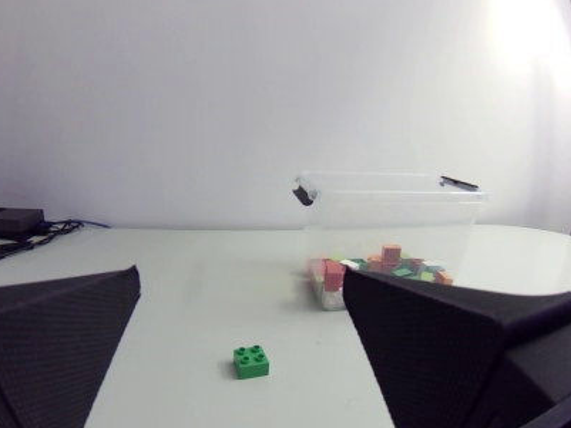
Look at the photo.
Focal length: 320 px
<question>From where the camera stands, is the container near column 380, row 216 or the spot at column 190, row 266 closer?</question>
<answer>the container near column 380, row 216</answer>
<question>What distance is the green brick near column 254, row 363 from the camera at in mm?</question>
<answer>307mm</answer>
<question>From where this photo was taken, how far away is the spot at column 98, row 266 in mm?</question>
<answer>525mm</answer>
<question>How far apart, point to point, are the container near column 380, row 216 and the spot at column 192, row 105 in mm?</question>
<answer>530mm</answer>
<question>What's the depth of the spot at column 192, row 105 in this frame in mm?</question>
<answer>716mm</answer>
